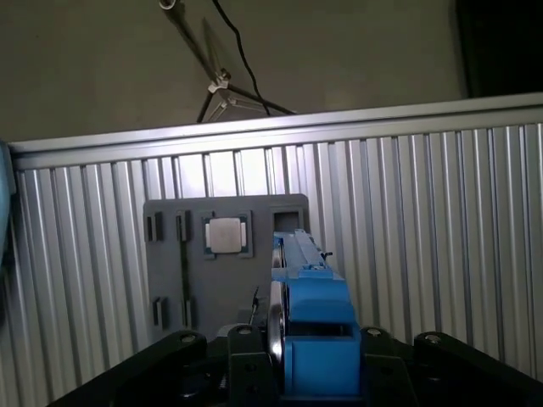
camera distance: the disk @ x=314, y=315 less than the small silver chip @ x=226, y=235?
yes
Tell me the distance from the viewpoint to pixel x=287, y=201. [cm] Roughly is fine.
42 cm
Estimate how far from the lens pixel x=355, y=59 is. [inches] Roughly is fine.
46 in
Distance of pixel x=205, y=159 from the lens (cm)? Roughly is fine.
42 cm
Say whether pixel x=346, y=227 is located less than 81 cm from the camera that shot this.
yes
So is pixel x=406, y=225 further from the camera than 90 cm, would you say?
no
